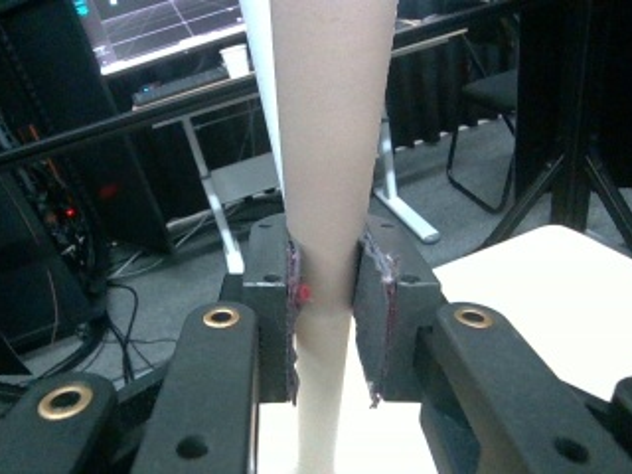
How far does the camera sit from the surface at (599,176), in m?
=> 1.31
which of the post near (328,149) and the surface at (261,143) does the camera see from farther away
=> surface at (261,143)
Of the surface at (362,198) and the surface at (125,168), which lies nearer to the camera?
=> surface at (362,198)
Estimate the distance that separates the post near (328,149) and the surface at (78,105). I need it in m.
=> 1.75
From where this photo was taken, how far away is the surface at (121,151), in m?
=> 1.54
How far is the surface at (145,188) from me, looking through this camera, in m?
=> 1.59
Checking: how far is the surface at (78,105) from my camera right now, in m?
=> 1.52
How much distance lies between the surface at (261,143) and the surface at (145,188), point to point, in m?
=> 0.52
